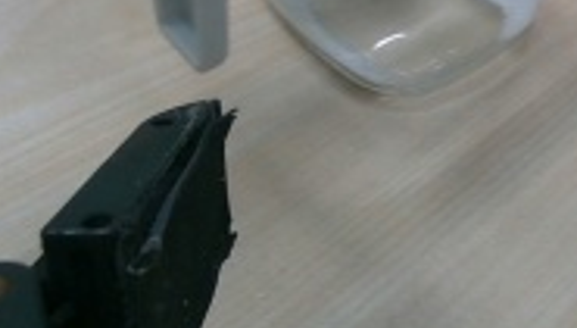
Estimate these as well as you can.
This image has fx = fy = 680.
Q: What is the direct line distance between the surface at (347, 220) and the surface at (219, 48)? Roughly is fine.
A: 0.05m.
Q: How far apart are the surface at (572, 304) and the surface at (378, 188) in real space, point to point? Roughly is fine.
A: 0.05m.
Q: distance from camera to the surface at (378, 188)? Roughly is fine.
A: 0.17m.
